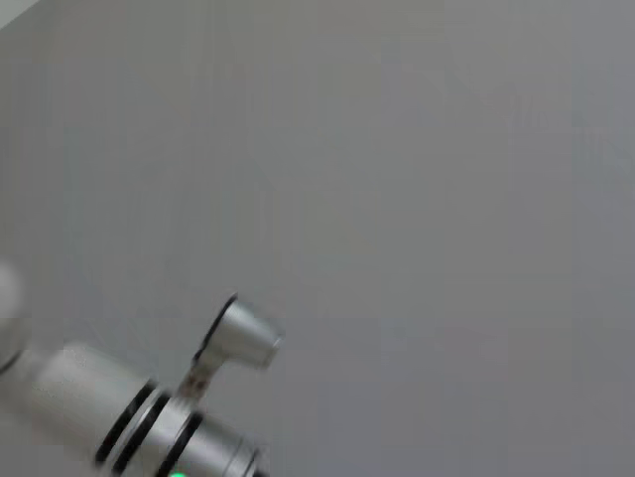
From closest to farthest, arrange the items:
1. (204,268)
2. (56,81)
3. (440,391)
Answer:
(440,391) → (204,268) → (56,81)

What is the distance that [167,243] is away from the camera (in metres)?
0.89

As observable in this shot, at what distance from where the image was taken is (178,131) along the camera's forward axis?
96.3 cm

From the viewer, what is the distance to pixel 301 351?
702 mm

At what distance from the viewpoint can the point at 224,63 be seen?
0.94 meters

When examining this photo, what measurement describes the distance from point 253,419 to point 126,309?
306 millimetres

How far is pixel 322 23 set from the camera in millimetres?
818

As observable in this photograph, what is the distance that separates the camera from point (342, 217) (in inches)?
27.93

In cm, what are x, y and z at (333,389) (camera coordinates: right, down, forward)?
(1.1, 16.4, 66.4)

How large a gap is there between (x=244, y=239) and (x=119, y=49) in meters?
0.60

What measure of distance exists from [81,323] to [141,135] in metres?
0.33

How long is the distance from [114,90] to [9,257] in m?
0.39

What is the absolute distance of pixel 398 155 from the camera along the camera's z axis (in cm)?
68.9

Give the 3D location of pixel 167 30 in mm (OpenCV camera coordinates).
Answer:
(-279, -373, 1078)

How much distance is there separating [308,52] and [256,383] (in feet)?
1.45

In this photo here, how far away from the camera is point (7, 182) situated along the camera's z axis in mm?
1302

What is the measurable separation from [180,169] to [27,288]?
1.343 feet

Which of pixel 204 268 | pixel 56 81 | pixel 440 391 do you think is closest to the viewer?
pixel 440 391

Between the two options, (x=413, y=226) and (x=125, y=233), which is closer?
(x=413, y=226)

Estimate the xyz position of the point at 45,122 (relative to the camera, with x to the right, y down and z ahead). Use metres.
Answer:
(-0.588, -0.247, 1.278)

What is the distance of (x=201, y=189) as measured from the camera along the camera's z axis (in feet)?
2.89

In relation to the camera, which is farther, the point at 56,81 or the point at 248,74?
the point at 56,81

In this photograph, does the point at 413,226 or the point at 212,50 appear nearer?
the point at 413,226
